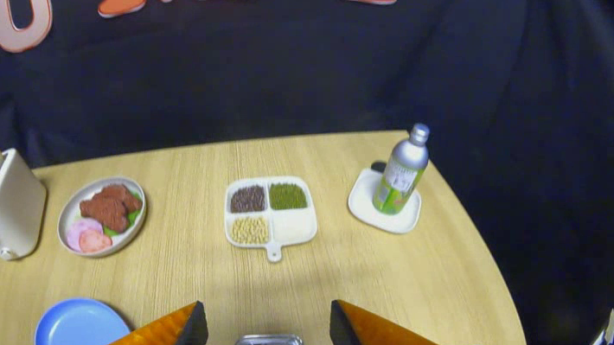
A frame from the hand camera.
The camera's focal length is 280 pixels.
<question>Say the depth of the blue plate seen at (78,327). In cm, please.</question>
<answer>25.9</answer>
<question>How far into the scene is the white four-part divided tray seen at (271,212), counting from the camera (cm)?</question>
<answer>47.3</answer>
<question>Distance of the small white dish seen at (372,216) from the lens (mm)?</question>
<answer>481</answer>
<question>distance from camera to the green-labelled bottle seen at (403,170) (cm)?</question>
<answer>40.1</answer>
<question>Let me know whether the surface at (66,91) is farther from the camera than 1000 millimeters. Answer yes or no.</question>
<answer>No</answer>
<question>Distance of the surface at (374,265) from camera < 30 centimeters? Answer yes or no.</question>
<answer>No</answer>
